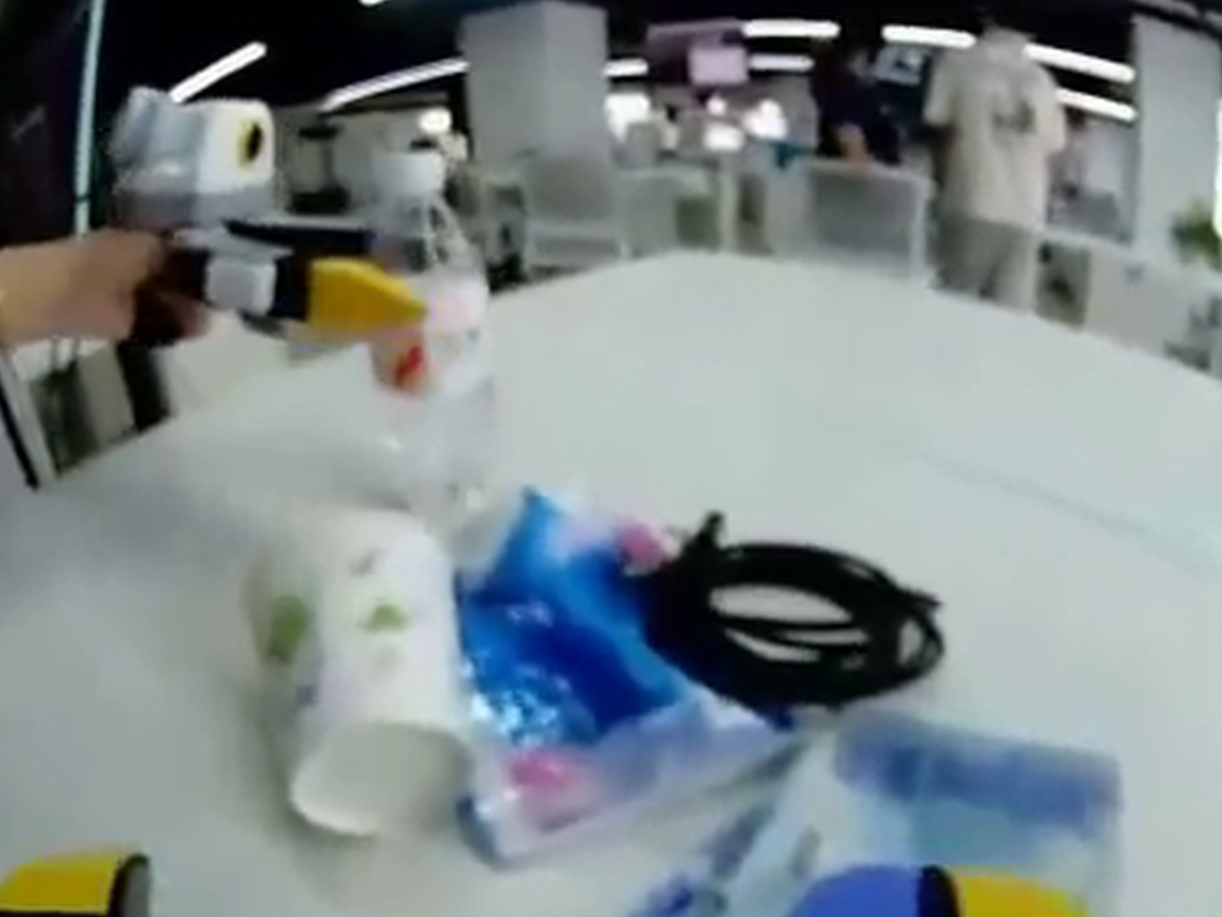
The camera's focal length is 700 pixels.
Input: If the two objects were actually the same size, which would look smaller in the image, the paper cup or the bottle at 435,369?
Output: The bottle.
Input: To push the paper cup off the farther of the photo's left and right edges, which side of it do I poke, left or right?
Output: Left.
Input: Pushing it away from the image centre, which direction does the paper cup go: left or right?
Output: Left.
Input: Sorting by position in the frame with the highest in the image listed first, which of the bottle at 435,369 or the paper cup comes first?
Output: The bottle.
